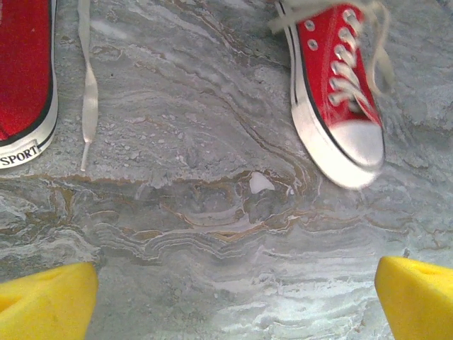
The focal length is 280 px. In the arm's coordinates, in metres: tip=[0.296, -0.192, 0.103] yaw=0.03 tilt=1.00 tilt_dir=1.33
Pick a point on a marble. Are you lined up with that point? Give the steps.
Marble: at (216, 235)
Spot straight below the gripper: (177, 294)
Offset right in the picture ≈ 0.023 m
Offset up in the picture ≈ 0.038 m
Picture right, in the arm's axes = (cos(yaw), sin(yaw)) = (cos(0.03), sin(0.03)) = (1.000, 0.030)
Picture up, in the arm's axes = (-sin(yaw), cos(yaw)) = (-0.030, 1.000)
Move = offset right · picture right + offset up · picture up = 0.023 · (1.000, 0.030) + 0.038 · (-0.030, 1.000) = (0.022, 0.039) m
Goal = tip + move = (0.296, -0.192) + (0.022, 0.039) = (0.318, -0.153) m
Length of the move = √(0.022² + 0.039²) = 0.045 m
Lined up (within 0.02 m)? 0.045 ≥ 0.02, so no
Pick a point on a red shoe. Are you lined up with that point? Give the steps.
Red shoe: at (29, 98)
Spot straight below the gripper: (177, 294)
Offset right in the picture ≈ -0.096 m
Offset up in the picture ≈ 0.089 m
Picture right, in the arm's axes = (cos(yaw), sin(yaw)) = (cos(0.03), sin(0.03)) = (1.000, 0.030)
Picture up, in the arm's axes = (-sin(yaw), cos(yaw)) = (-0.030, 1.000)
Move = offset right · picture right + offset up · picture up = -0.096 · (1.000, 0.030) + 0.089 · (-0.030, 1.000) = (-0.099, 0.086) m
Goal = tip + move = (0.296, -0.192) + (-0.099, 0.086) = (0.197, -0.106) m
Length of the move = √((-0.099)² + 0.086²) = 0.131 m
Lined up (within 0.02 m)? 0.131 ≥ 0.02, so no
